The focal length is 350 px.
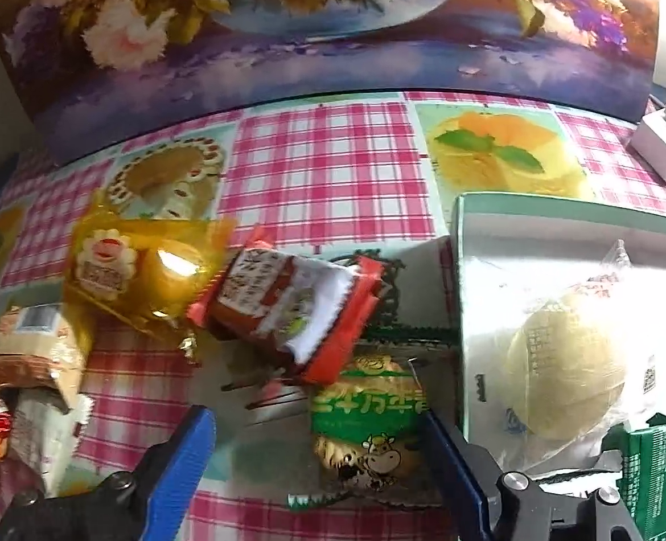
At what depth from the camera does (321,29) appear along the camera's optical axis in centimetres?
20.5

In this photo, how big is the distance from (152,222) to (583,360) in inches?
7.59

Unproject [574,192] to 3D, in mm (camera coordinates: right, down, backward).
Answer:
(151, -54, -179)

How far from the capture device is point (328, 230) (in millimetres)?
184

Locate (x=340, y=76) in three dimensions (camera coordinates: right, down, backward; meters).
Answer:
(0.007, -0.146, -0.233)

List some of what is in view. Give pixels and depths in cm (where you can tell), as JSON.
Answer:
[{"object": "tabletop", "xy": [320, 166], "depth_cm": 20.8}, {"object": "box", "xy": [465, 280]}, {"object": "round bun", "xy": [567, 371], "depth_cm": 9.7}]

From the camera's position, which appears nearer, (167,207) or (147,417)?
(147,417)

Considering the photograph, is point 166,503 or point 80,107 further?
point 80,107

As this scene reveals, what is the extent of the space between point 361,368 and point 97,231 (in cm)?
14.3

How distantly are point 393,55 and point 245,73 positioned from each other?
11.0 cm

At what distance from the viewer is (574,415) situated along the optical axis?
0.094 metres

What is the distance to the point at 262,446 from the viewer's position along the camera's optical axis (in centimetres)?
13.7

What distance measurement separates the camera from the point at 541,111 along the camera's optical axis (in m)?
0.217

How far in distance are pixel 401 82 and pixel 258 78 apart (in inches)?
4.21

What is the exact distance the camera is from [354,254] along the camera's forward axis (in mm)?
175

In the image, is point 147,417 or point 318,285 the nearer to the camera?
point 318,285

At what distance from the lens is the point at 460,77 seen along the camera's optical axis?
22.3cm

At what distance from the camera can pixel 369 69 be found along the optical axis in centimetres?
22.7
